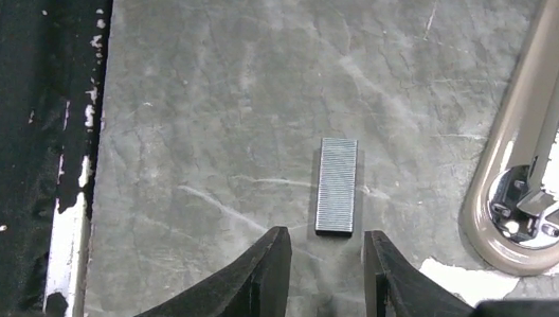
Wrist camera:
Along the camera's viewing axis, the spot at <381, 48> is 17.9 centimetres out.
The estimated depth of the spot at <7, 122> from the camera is 18.1 centimetres.
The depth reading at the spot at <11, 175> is 17.3 centimetres.
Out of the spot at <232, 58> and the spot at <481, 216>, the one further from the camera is the spot at <232, 58>.
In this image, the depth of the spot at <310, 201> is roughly 15.9 centimetres.
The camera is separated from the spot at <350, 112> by 17.0 centimetres.
